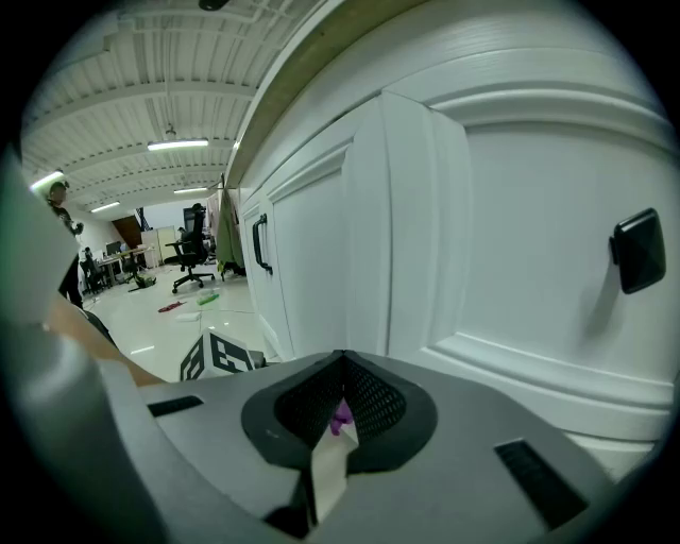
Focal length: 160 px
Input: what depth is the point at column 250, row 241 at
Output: approximately 46.1 cm
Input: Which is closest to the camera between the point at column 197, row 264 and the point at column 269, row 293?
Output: the point at column 269, row 293
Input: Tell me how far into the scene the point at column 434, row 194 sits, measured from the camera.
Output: approximately 7.8 cm
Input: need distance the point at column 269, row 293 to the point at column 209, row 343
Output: approximately 27.6 cm
